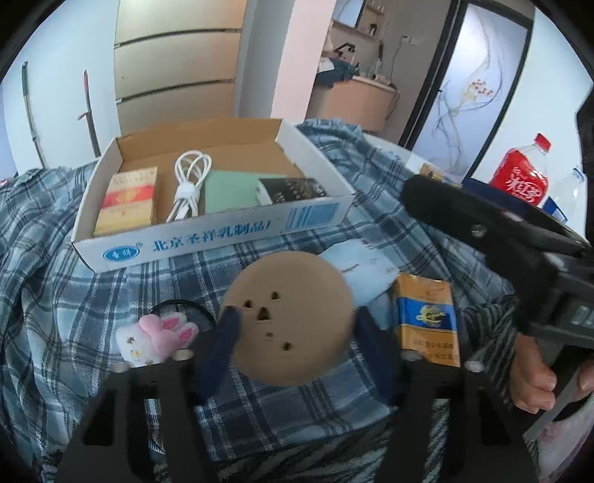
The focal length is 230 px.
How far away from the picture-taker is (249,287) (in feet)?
0.408

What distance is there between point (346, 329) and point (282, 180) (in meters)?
0.152

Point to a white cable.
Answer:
(187, 186)

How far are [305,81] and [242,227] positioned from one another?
1.245m

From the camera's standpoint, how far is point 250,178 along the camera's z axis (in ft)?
0.768

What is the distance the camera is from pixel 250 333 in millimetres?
111

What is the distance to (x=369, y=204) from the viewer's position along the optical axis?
0.255 metres

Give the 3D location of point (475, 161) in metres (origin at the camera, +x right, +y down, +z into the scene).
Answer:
(1.383, -0.690, 1.257)

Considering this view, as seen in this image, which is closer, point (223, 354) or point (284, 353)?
point (223, 354)

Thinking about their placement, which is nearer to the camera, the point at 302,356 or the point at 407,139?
the point at 302,356

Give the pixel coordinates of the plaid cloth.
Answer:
(74, 282)

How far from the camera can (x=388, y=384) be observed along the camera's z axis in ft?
0.210

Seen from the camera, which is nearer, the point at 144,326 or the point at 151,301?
the point at 144,326

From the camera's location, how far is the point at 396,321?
0.153 meters

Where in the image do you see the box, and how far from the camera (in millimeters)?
(208, 242), 166 millimeters

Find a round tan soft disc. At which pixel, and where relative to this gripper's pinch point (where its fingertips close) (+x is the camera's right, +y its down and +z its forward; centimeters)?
[289,316], offset (-0.3, -0.1, -1.8)

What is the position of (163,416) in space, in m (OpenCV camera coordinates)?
(-0.037, 0.046, 0.042)

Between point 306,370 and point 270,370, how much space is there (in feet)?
0.058

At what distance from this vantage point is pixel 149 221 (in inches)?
5.93

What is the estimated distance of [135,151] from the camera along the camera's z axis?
222 mm

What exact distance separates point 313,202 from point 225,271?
88 millimetres
